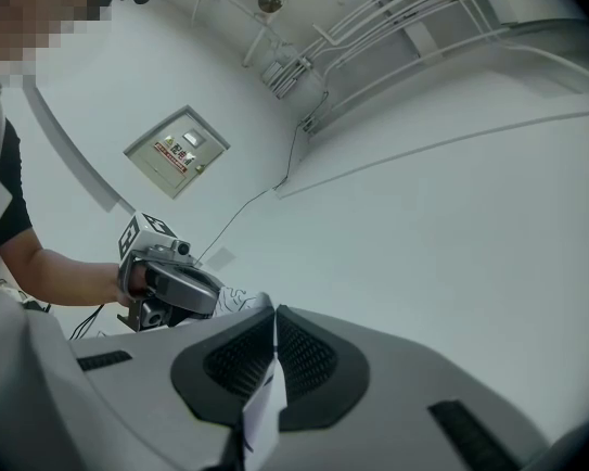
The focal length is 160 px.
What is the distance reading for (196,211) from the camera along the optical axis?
0.95 meters

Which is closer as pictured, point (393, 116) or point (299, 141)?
point (393, 116)

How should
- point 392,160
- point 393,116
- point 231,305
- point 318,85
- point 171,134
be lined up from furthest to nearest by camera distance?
1. point 318,85
2. point 171,134
3. point 393,116
4. point 392,160
5. point 231,305

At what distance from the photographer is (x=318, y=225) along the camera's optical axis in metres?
0.60

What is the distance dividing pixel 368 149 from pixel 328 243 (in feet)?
1.76

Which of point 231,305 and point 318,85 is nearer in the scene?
point 231,305

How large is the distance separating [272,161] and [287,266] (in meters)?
1.04

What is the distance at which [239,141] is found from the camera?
43.95 inches

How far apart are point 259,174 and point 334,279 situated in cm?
107.7

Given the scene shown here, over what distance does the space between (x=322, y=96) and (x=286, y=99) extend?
382 mm

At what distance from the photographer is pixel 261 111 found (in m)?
1.23

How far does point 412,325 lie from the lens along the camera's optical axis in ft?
0.72

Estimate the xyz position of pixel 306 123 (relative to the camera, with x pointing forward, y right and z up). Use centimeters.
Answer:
(144.4, 13.6, 112.1)

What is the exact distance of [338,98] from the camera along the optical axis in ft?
3.73

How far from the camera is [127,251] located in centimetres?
14.3

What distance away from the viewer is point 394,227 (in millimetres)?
369

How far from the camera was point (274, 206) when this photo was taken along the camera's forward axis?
3.587 feet

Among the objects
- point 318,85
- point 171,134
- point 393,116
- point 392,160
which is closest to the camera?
point 392,160

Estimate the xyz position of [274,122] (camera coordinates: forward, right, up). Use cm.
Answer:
(130.7, -16.4, 103.9)

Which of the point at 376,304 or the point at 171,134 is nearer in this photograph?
the point at 376,304

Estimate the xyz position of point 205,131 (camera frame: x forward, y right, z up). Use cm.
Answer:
(98.9, -65.4, 77.6)

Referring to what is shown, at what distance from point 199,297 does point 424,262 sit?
36.2 cm

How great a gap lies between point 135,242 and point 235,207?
101.4cm
